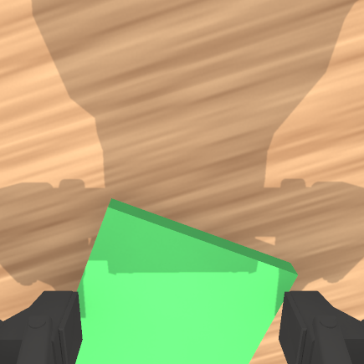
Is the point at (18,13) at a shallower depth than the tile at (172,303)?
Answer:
yep
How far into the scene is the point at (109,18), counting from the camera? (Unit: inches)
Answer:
4.5 inches
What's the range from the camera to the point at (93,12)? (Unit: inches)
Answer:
4.5 inches
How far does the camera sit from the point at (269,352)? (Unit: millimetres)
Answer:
154 millimetres
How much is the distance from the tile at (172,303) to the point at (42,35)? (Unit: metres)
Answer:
0.099 metres
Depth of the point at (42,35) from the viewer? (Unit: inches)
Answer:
4.5 inches
